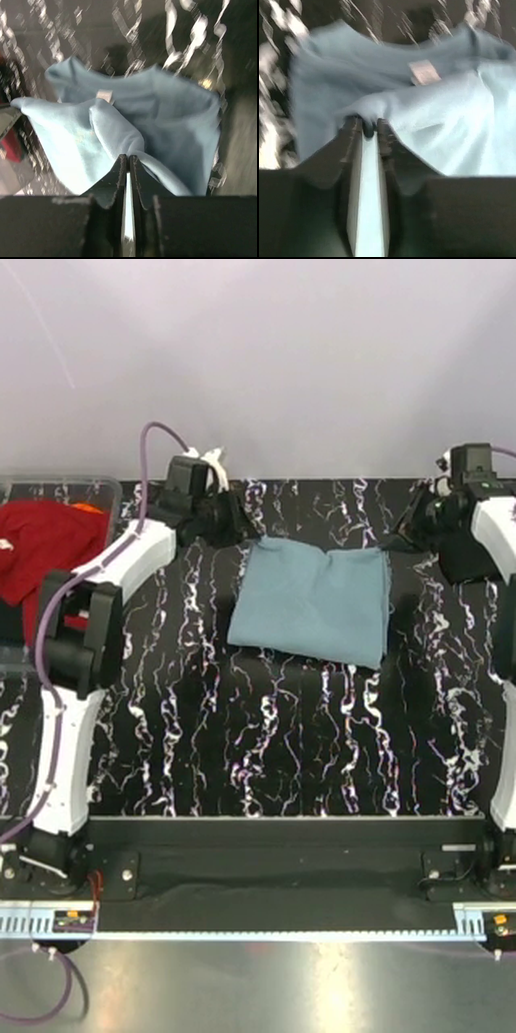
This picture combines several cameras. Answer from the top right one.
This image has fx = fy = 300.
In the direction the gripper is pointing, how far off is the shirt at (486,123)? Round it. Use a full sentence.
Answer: Projected onto the approach axis, the distance from the fingertips to the shirt at (486,123) comes to 6 cm.
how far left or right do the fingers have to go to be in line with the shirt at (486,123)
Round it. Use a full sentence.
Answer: The left/right displacement of the shirt at (486,123) relative to the tool tip is 10 cm to the right.
